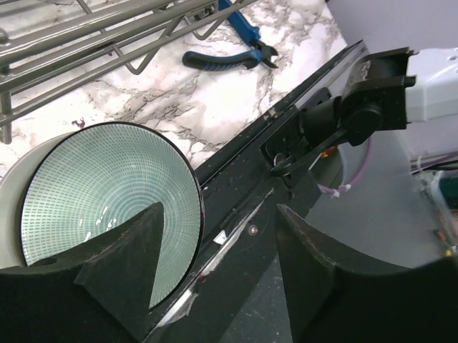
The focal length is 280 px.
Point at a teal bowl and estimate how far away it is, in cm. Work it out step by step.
Pixel: (113, 168)
Opposite edges: (32, 177), (201, 235)
Size in the image = √((201 − 32)² + (235 − 177)²) = 179 px
Real size ≈ 10.3 cm
Depth = focal length × real size ÷ size in the image = 280 × 10.3 ÷ 179 = 16.1 cm
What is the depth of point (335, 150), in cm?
46.0
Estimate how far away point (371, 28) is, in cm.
55.6
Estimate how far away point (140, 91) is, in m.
0.275
